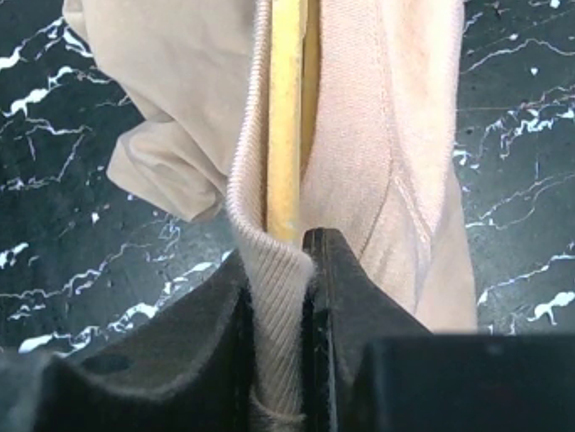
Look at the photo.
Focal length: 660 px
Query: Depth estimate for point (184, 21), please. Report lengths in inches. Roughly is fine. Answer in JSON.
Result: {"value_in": 17}
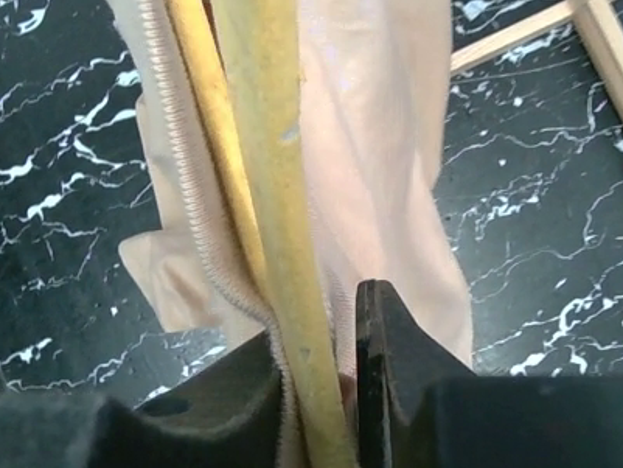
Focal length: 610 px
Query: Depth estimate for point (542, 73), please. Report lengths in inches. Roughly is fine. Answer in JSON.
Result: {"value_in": 18}
